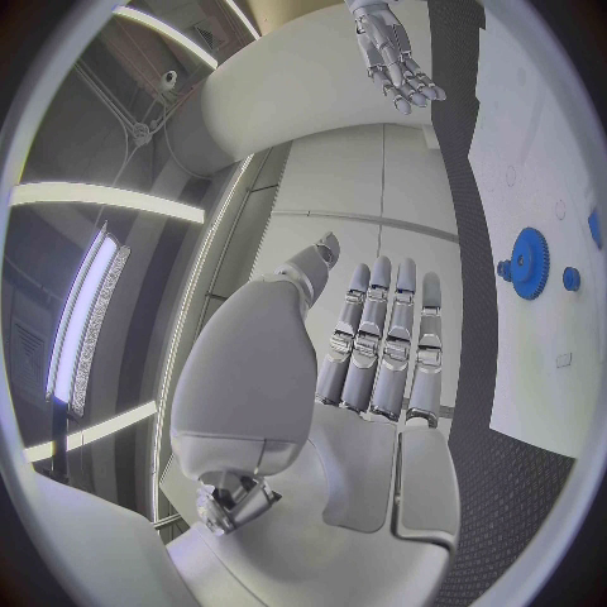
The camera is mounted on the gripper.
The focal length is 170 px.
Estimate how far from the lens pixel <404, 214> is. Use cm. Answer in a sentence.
The camera sees pixel <404, 214> at a depth of 92.9 cm.
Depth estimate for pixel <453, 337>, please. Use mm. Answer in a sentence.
The estimated depth of pixel <453, 337> from the camera is 716 mm.
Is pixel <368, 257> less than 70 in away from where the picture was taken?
yes
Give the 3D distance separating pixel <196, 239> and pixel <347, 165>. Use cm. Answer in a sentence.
Pixel <196, 239> and pixel <347, 165> sit about 143.9 cm from each other.
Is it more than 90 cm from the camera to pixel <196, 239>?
yes
